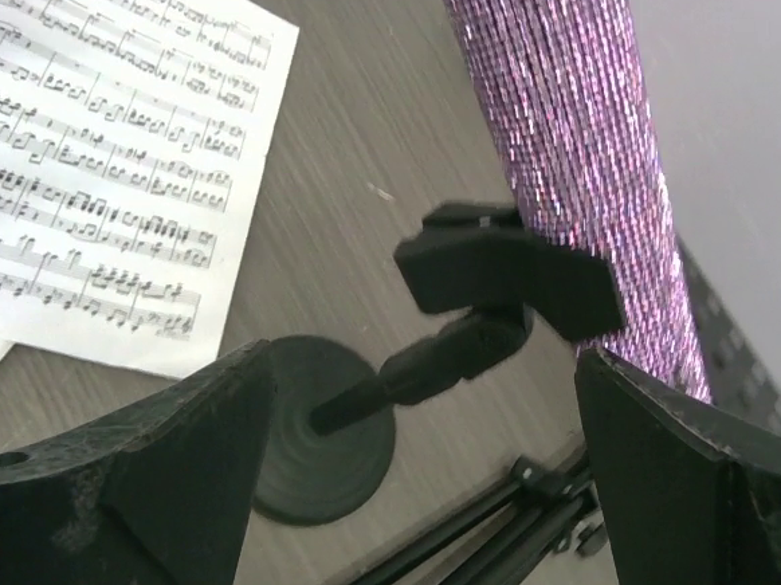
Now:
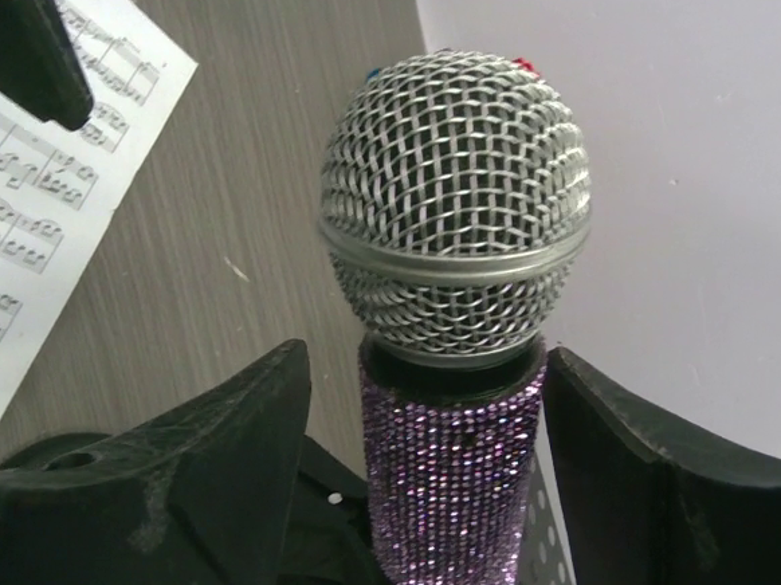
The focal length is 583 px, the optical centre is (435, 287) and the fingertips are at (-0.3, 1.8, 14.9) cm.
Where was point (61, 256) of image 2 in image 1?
[235, 196]
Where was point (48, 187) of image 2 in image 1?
[212, 146]
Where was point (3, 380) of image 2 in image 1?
[218, 296]
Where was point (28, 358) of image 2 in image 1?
[232, 278]
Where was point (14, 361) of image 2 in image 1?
[222, 281]
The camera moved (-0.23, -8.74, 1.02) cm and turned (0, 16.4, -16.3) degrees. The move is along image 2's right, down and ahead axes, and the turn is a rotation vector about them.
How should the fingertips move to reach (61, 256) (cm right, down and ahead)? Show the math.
Match in image 1: (235, 196)
Lens distortion: small
Without the rotation = (235, 196) rotated by (0, -16.4, 16.3) degrees = (66, 96)
Parallax in y = 96 - 256 = -160 px
Pixels from centre = 96 - 287 = -191 px
Depth = (focal length * move down - pixels from centre * move ahead) / parallax = (583 * (-8.74) - (-191) * 1.02) / (-160) = (-5095.42 - (-194.82)) / (-160) = -4900.6 / (-160) = 30.6 cm
Right of the camera ≈ -19.9 cm
Down from the camera ≈ -1.6 cm
Offset = (right, down, depth) - fingertips = (-19.9, -1.6, 30.6) - (-0.3, 1.8, 14.9) = (-19.6, -3.4, 15.7) cm
Would the fingertips close on that exact spot? no
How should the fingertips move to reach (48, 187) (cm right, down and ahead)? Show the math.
Match in image 1: (212, 146)
Lens distortion: small
Without the rotation = (212, 146) rotated by (0, -16.4, 16.3) degrees = (54, 31)
Parallax in y = 31 - 187 = -156 px
Pixels from centre = 31 - 287 = -256 px
Depth = (focal length * move down - pixels from centre * move ahead) / parallax = (583 * (-8.74) - (-256) * 1.02) / (-156) = (-5095.42 - (-261.12)) / (-156) = -4834.3 / (-156) = 31.0 cm
Right of the camera ≈ -20.9 cm
Down from the camera ≈ -5.4 cm
Offset = (right, down, depth) - fingertips = (-20.9, -5.4, 31.0) - (-0.3, 1.8, 14.9) = (-20.6, -7.2, 16.1) cm
Would the fingertips close on that exact spot? no
